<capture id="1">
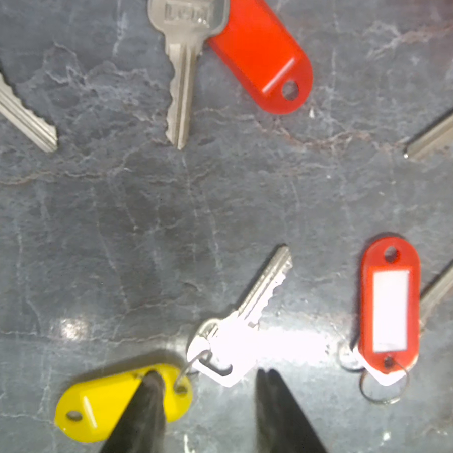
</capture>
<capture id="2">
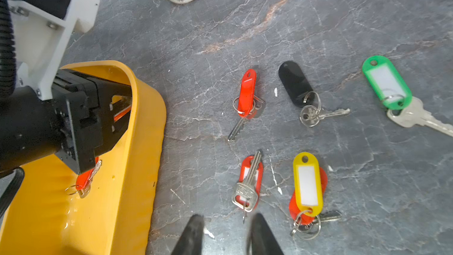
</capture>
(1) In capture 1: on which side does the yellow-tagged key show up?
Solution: left
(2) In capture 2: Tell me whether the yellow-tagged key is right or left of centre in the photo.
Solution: right
